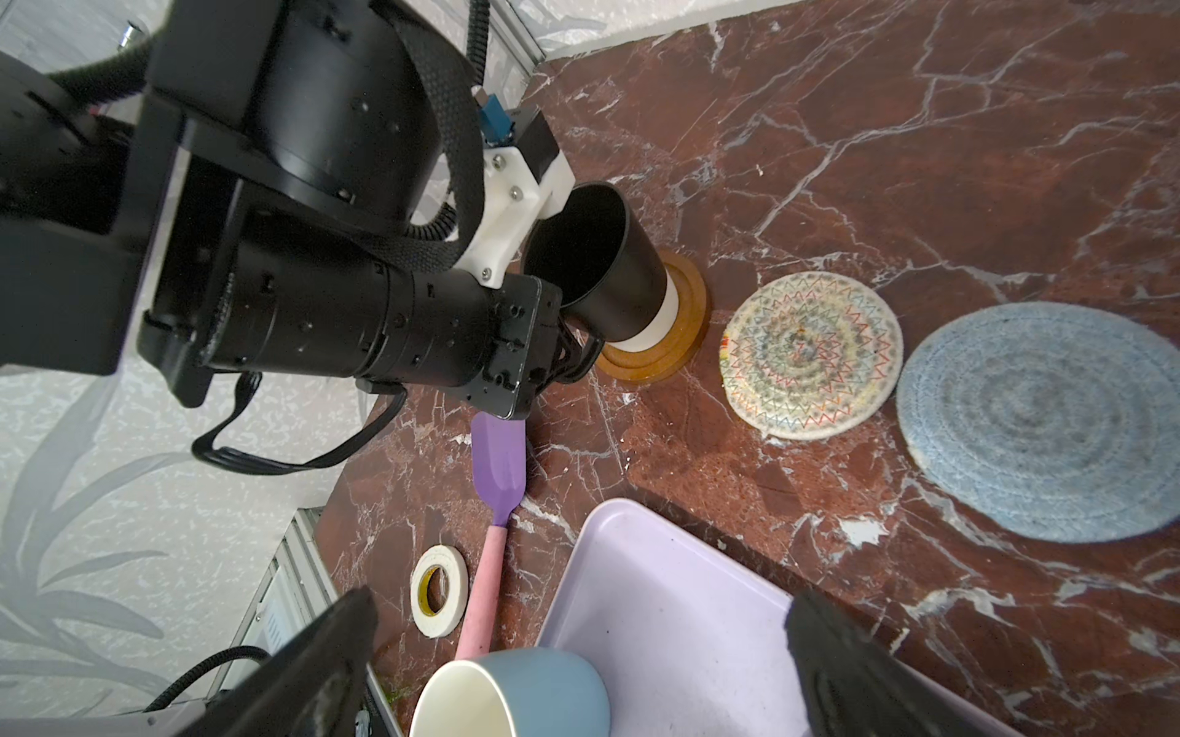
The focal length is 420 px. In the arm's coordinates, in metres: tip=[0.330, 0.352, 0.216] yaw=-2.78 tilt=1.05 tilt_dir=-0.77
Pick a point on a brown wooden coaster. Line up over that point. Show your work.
Brown wooden coaster: pixel (676, 332)
Spot straight below the gripper: (770, 588)
Gap right in the image ~ -0.035 m
Gap up in the image ~ 0.165 m
Image right, in the arm's axes = (cos(yaw), sin(yaw)) = (cos(-2.78), sin(-2.78)) = (-0.935, -0.354)
Image up, in the arm's axes = (-sin(yaw), cos(yaw)) = (0.354, -0.935)
Move = gap right * image right + gap up * image up = -0.035 * (-0.935, -0.354) + 0.165 * (0.354, -0.935) = (0.091, -0.142) m
Goal = tip + move = (0.330, 0.352) + (0.091, -0.142) = (0.421, 0.210) m
Distance to move = sqrt(0.091**2 + (-0.142)**2) = 0.169 m
Lined up already (within 0.02 m)? 0.169 >= 0.02, so no
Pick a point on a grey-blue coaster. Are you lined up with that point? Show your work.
Grey-blue coaster: pixel (1040, 421)
Spot straight below the gripper: (770, 588)
Gap right in the image ~ 0.134 m
Gap up in the image ~ 0.069 m
Image right, in the arm's axes = (cos(yaw), sin(yaw)) = (cos(-2.78), sin(-2.78)) = (-0.935, -0.354)
Image up, in the arm's axes = (-sin(yaw), cos(yaw)) = (0.354, -0.935)
Move = gap right * image right + gap up * image up = 0.134 * (-0.935, -0.354) + 0.069 * (0.354, -0.935) = (-0.101, -0.112) m
Goal = tip + move = (0.330, 0.352) + (-0.101, -0.112) = (0.229, 0.240) m
Distance to move = sqrt((-0.101)**2 + (-0.112)**2) = 0.151 m
Lined up (within 0.02 m)? 0.151 >= 0.02, so no
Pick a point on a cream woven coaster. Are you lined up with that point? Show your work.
Cream woven coaster: pixel (812, 354)
Spot straight below the gripper: (770, 588)
Gap right in the image ~ 0.048 m
Gap up in the image ~ 0.127 m
Image right, in the arm's axes = (cos(yaw), sin(yaw)) = (cos(-2.78), sin(-2.78)) = (-0.935, -0.354)
Image up, in the arm's axes = (-sin(yaw), cos(yaw)) = (0.354, -0.935)
Move = gap right * image right + gap up * image up = 0.048 * (-0.935, -0.354) + 0.127 * (0.354, -0.935) = (0.000, -0.136) m
Goal = tip + move = (0.330, 0.352) + (0.000, -0.136) = (0.330, 0.216) m
Distance to move = sqrt(0.000**2 + (-0.136)**2) = 0.136 m
Lined up (within 0.02 m)? 0.136 >= 0.02, so no
